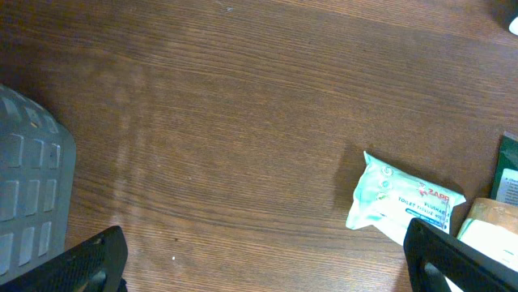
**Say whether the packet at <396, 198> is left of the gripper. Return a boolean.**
False

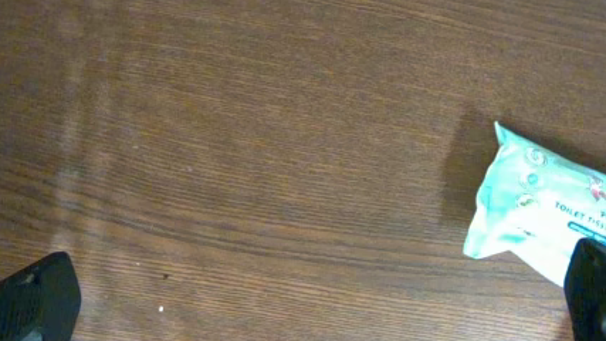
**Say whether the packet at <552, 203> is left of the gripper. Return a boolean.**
False

